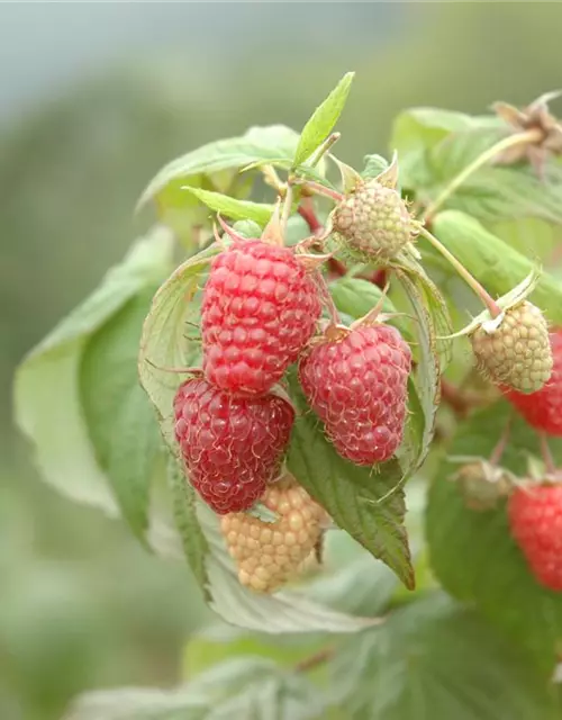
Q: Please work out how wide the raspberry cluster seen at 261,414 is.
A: 1.3 inches
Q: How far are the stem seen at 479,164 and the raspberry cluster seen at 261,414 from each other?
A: 3.2 inches
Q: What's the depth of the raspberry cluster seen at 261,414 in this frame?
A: 9.4 inches
